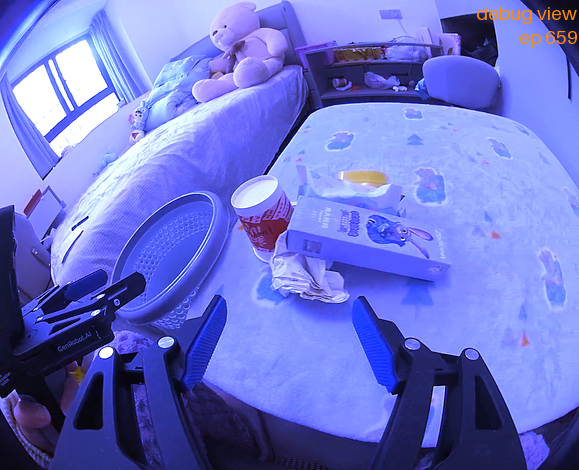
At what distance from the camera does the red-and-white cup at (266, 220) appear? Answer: 21.7 cm
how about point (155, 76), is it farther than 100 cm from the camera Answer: yes
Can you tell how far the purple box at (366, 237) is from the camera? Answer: 17.4 cm
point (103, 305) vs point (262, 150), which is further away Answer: point (262, 150)
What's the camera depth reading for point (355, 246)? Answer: 17.3 cm
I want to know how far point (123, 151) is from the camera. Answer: 138.6 cm
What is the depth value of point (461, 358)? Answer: 6.1 cm
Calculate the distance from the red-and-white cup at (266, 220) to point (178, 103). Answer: 173.6 cm
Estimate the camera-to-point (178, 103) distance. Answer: 131.5 cm
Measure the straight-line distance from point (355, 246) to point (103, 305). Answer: 19.1 cm
